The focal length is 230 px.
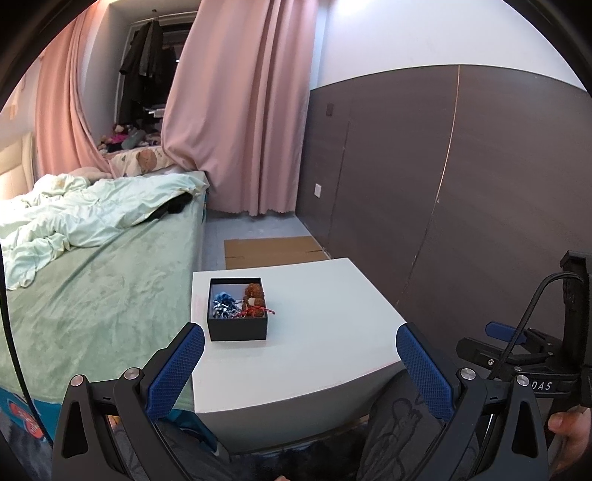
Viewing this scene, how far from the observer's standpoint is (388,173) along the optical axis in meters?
0.976

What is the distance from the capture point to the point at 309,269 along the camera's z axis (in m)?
0.623

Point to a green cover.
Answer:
(91, 289)

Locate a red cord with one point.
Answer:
(262, 309)

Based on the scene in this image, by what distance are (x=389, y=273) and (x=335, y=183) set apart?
2.350 ft

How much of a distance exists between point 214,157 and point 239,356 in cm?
167.0

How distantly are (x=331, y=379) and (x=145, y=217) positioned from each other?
2.795 feet

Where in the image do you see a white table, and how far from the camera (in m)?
(316,333), 0.420 m

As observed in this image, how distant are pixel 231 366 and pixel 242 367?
19 millimetres

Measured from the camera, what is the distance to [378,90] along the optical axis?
3.117 feet

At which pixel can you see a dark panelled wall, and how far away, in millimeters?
(446, 203), 686 millimeters

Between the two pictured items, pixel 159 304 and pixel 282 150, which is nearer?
pixel 159 304

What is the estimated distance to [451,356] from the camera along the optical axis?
2.045 ft

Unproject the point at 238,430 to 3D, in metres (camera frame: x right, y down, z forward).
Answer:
(-0.109, 0.348, 0.307)

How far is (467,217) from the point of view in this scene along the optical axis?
0.605 m

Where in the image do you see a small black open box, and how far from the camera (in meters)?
(237, 322), 0.361 meters

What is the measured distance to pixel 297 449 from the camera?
0.483 m

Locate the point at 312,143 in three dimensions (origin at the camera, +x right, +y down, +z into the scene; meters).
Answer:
(0.128, -0.795, 1.758)

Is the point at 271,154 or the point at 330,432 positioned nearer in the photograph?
the point at 330,432

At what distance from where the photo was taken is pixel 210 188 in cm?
175.5

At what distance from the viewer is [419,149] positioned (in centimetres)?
77.9

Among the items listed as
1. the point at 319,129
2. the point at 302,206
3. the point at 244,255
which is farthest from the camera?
the point at 302,206
